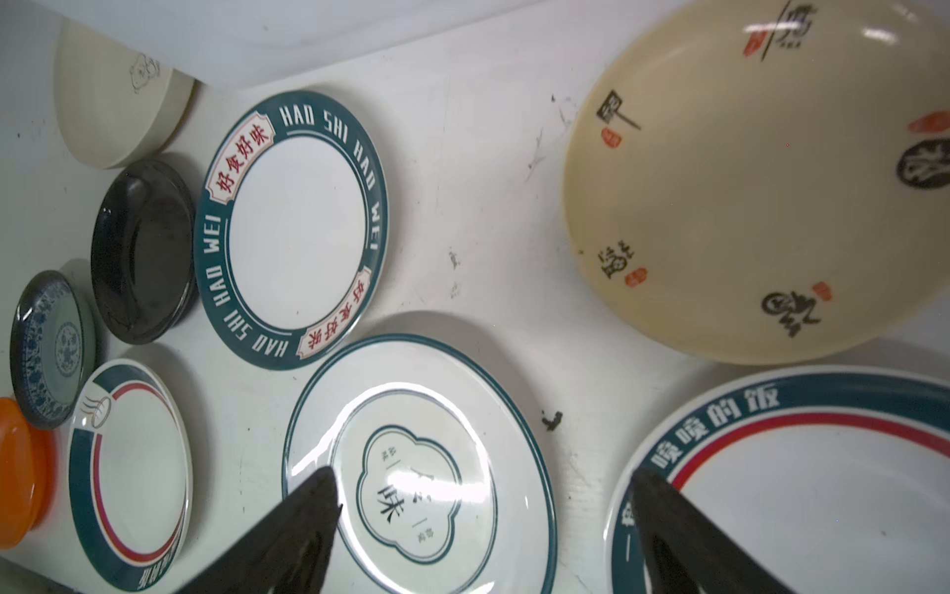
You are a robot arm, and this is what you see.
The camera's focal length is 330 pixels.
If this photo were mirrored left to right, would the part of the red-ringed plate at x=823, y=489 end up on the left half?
yes

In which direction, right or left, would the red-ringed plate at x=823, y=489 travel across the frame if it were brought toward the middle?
left

